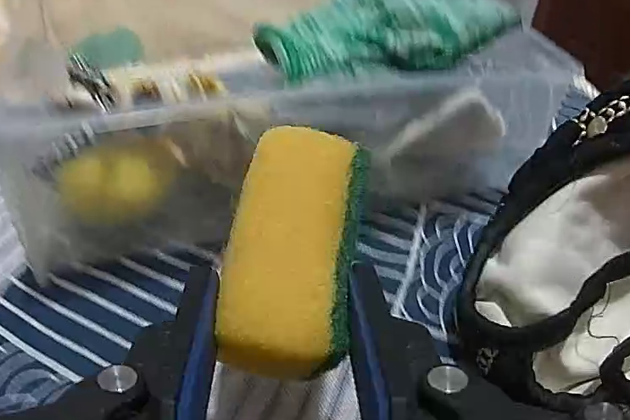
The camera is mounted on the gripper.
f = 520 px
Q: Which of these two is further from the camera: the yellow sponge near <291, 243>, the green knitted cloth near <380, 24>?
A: the green knitted cloth
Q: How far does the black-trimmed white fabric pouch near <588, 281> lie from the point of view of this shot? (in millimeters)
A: 156 millimeters
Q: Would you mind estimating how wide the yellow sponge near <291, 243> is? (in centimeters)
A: 2.9 centimeters
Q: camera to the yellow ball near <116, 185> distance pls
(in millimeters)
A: 174 millimeters
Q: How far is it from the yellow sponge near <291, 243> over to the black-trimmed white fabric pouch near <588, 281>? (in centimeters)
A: 11.3 centimeters
